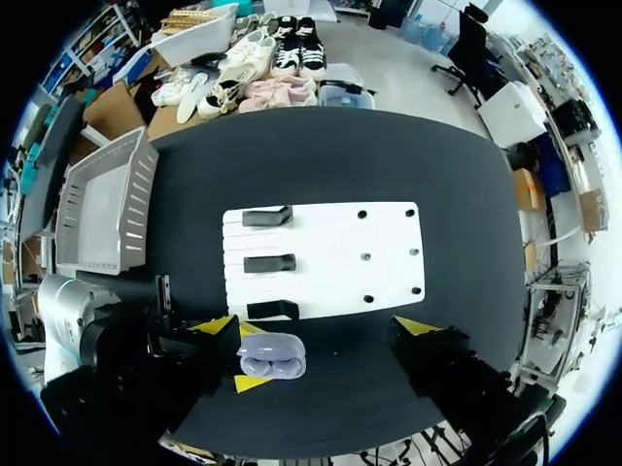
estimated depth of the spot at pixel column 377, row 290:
11.1 inches
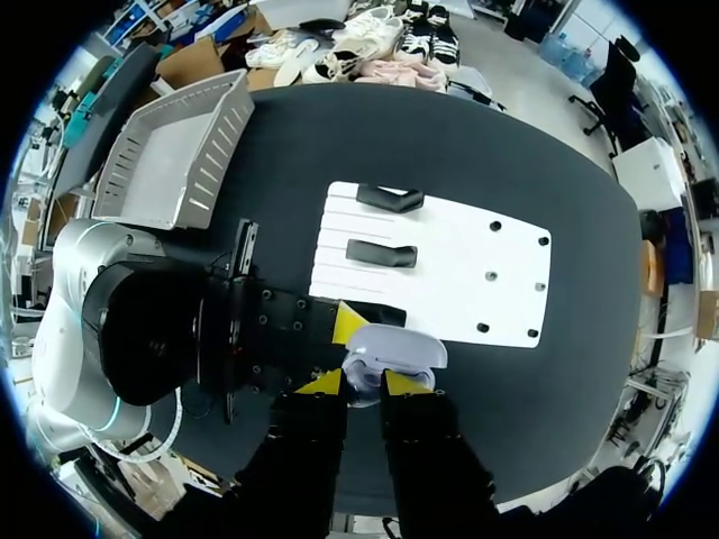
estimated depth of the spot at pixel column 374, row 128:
10.4 inches
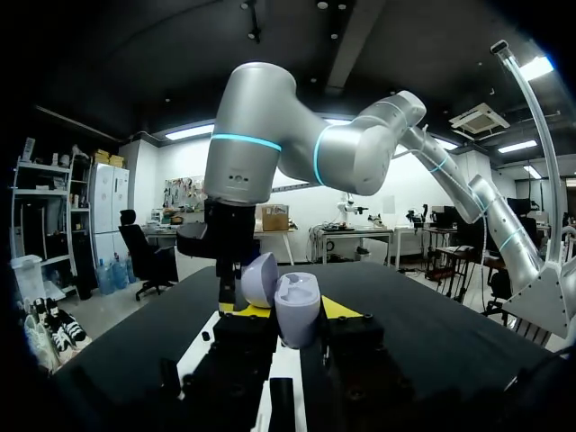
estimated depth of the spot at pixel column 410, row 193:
126.2 inches
